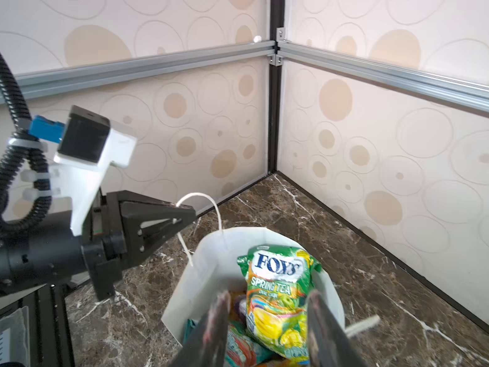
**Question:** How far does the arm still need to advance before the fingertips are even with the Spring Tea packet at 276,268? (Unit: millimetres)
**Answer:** 161 millimetres

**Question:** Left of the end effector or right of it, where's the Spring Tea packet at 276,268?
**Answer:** right

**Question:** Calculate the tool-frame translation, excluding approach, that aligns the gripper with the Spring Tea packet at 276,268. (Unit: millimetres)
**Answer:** right 17 millimetres / down 152 millimetres

